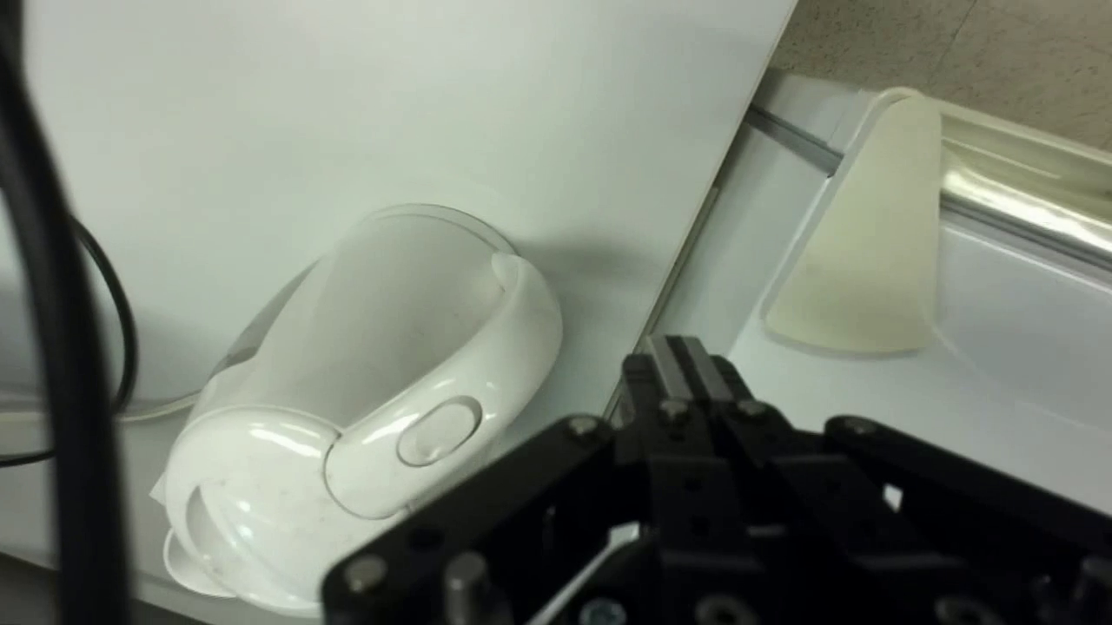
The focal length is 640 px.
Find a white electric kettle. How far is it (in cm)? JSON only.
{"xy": [384, 367], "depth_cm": 26.1}
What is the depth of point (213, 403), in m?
0.253
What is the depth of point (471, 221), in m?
0.418
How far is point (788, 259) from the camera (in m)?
0.273
